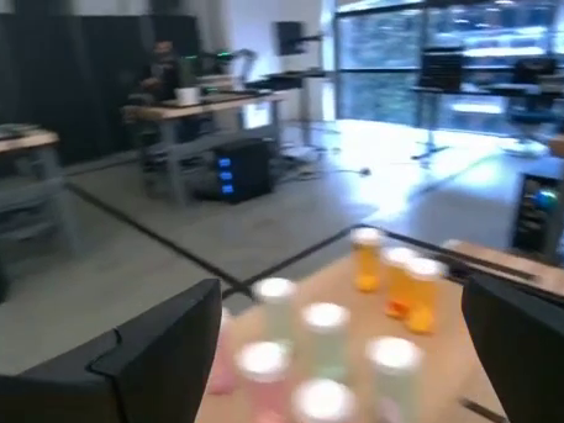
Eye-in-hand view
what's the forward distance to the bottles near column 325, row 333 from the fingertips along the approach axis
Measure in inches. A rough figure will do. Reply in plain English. In the gripper's forward direction, the gap from the tips to the bottles near column 325, row 333 measures 5 in.
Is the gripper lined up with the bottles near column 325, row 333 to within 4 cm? no
